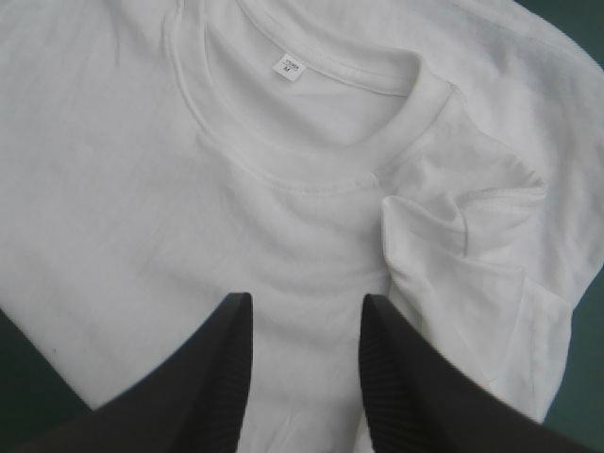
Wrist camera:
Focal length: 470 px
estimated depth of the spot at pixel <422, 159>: 260mm.
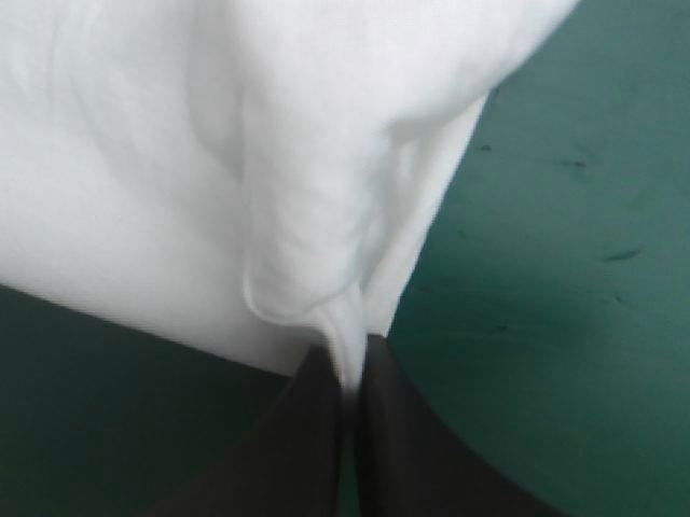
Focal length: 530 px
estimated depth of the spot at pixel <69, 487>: 137mm.
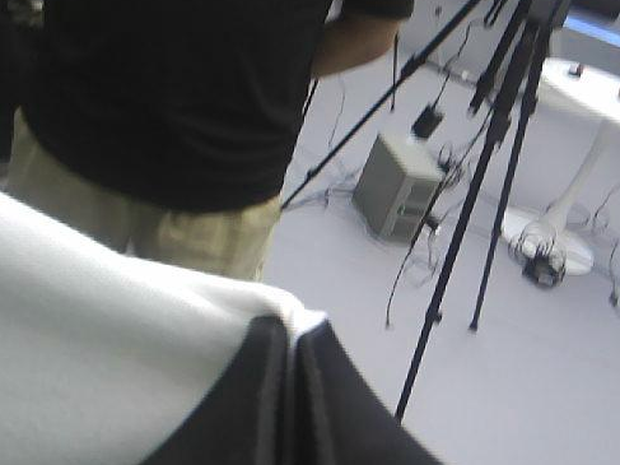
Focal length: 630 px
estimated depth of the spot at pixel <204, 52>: 644mm.
